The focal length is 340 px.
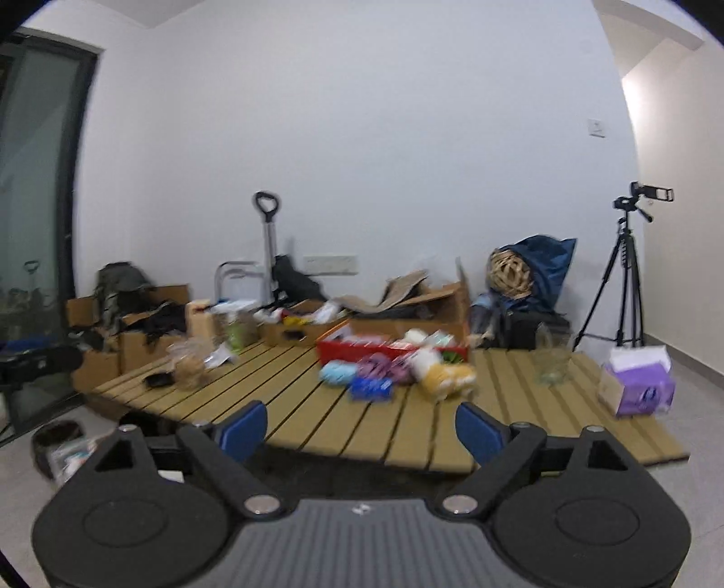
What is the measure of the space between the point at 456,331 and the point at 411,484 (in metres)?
0.525

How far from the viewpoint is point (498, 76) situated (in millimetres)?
1128

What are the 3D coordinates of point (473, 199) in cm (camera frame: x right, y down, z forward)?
(46.7, -53.6, 129.9)

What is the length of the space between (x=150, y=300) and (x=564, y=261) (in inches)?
78.88

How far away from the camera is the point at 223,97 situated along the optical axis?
142.3 centimetres

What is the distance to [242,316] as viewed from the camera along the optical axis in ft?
3.029

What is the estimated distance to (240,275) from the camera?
161.7 cm

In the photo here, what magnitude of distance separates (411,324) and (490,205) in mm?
757

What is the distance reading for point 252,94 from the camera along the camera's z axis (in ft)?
4.566

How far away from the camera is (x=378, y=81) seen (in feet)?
4.129

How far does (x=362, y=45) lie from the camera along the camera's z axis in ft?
4.009

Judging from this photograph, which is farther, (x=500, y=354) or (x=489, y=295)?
(x=489, y=295)

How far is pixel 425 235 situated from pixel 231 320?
0.877 metres

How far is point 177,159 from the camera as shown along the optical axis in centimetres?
155.6

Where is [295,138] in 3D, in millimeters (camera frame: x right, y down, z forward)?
(-323, -898, 1404)

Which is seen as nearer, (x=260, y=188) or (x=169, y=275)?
(x=260, y=188)

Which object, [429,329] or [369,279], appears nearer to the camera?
[429,329]
